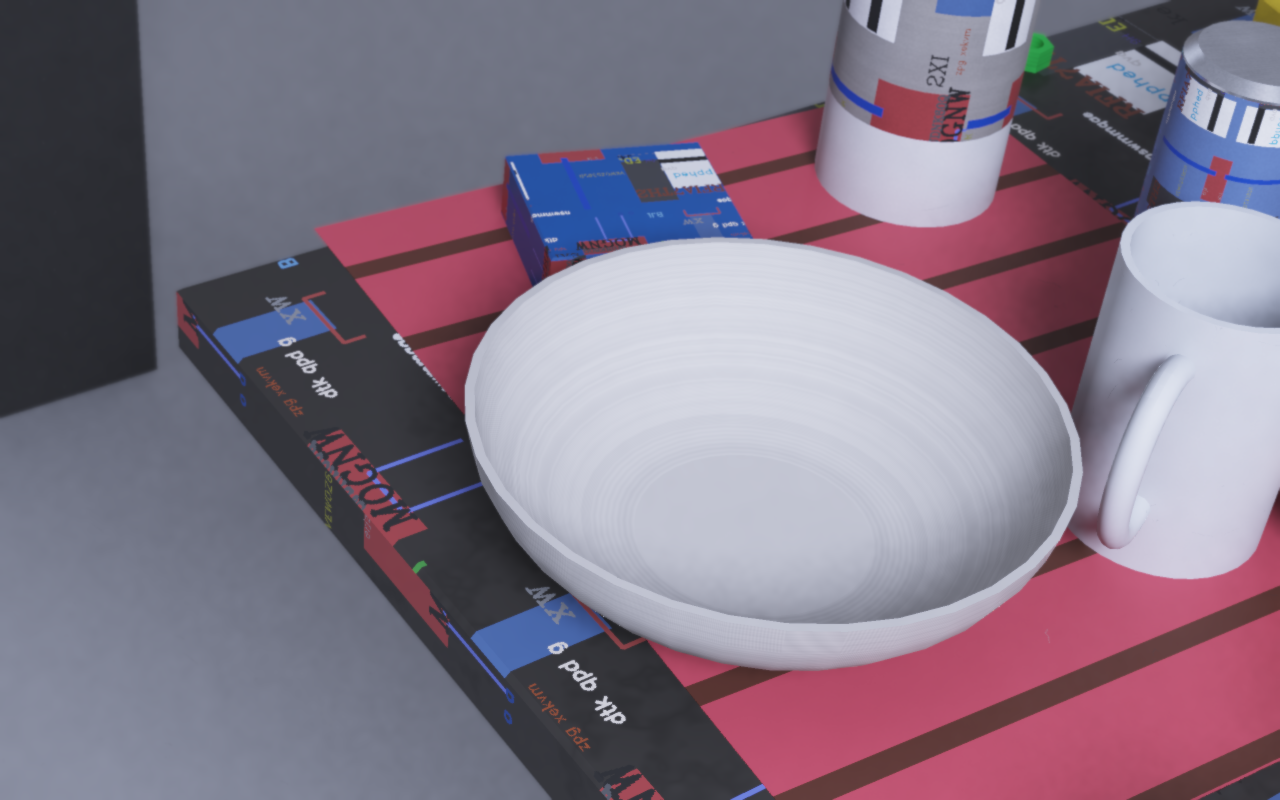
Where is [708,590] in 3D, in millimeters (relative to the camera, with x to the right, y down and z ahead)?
(22, 60, 672)

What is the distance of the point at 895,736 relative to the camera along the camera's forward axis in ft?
2.09

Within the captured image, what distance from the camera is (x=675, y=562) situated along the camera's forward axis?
681 mm

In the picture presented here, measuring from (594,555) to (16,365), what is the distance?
1467 millimetres

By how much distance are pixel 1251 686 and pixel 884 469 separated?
13.9cm

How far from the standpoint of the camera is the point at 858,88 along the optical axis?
32.85 inches

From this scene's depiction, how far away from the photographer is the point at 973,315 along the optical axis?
0.72 meters

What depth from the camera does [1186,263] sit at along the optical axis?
2.330ft

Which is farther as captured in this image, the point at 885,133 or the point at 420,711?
the point at 420,711

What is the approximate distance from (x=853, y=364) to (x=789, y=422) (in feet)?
0.10

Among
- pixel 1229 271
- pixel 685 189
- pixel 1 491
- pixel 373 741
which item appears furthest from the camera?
pixel 1 491

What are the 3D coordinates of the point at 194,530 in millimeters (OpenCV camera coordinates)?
(-410, 120, 1954)

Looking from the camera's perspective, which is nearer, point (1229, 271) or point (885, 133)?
point (1229, 271)

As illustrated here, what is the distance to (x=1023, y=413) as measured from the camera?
700 mm

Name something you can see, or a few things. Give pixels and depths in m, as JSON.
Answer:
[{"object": "mug", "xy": [1183, 393], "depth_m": 0.661}]

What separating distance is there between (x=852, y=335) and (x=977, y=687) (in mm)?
144

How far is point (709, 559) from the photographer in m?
0.68

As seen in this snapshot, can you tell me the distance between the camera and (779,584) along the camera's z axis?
67.7cm
